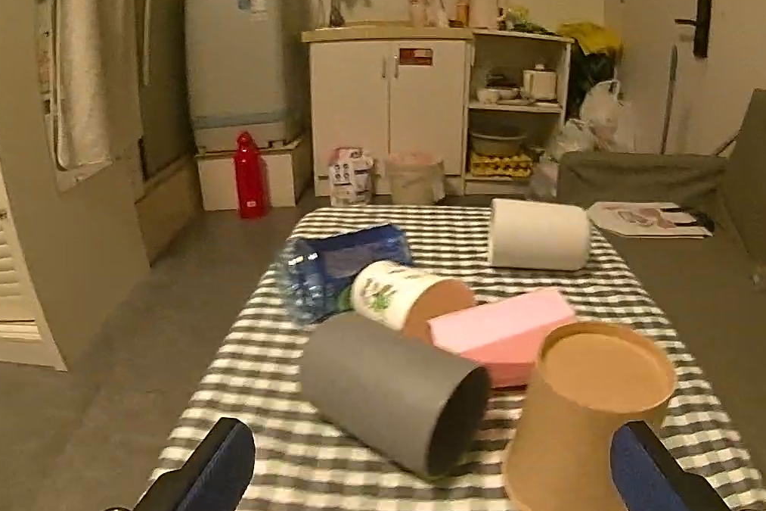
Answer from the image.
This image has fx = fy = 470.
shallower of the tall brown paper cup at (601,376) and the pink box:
The tall brown paper cup
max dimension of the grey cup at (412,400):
11cm
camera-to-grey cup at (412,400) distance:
23cm
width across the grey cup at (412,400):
6cm
